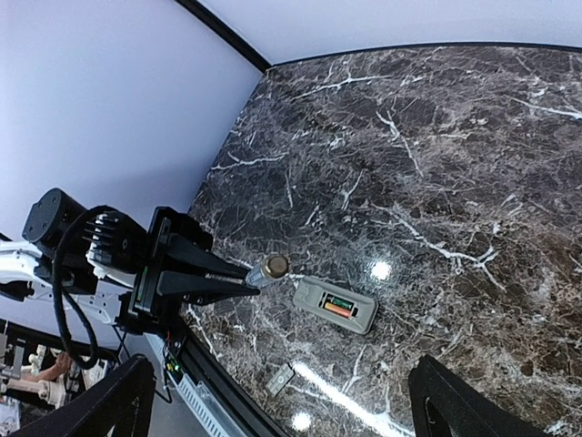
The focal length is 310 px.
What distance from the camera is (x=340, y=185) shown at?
20.03 inches

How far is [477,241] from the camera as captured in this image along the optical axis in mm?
328

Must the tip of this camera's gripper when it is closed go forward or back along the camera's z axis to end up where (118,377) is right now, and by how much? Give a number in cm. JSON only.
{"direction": "back", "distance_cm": 2.0}

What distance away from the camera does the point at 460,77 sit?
0.420 meters

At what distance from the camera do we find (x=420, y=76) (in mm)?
478

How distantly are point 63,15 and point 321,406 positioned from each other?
964mm

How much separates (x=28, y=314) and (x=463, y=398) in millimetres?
947

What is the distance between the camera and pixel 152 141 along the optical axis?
0.760m

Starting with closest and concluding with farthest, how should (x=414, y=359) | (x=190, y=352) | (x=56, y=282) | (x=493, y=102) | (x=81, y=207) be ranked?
(x=56, y=282)
(x=81, y=207)
(x=414, y=359)
(x=493, y=102)
(x=190, y=352)

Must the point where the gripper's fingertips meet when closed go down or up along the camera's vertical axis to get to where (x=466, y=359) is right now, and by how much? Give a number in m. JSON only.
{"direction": "down", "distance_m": 0.105}

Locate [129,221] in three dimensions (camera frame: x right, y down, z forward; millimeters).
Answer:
(-104, 2, 194)

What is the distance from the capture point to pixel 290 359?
0.439 metres

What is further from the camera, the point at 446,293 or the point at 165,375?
the point at 165,375

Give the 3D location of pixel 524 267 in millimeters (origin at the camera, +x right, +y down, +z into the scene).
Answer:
(275, 54, 278)

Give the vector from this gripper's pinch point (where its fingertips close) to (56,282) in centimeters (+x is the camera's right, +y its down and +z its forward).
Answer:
(-15.2, -0.9, 7.5)

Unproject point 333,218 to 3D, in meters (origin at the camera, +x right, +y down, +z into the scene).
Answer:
(0.081, -0.001, 0.493)

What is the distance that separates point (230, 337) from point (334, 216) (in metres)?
0.286

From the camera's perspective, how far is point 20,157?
544mm

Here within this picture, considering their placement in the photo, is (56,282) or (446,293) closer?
(56,282)

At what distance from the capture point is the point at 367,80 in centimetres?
56.3

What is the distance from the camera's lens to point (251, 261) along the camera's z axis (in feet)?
1.897

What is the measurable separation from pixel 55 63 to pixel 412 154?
0.795 meters

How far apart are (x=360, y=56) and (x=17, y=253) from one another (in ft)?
2.372

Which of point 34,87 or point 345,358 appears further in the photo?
point 34,87

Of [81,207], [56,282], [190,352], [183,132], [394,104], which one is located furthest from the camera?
[183,132]

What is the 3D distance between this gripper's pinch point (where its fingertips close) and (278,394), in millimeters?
395

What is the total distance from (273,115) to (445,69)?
41.9 centimetres
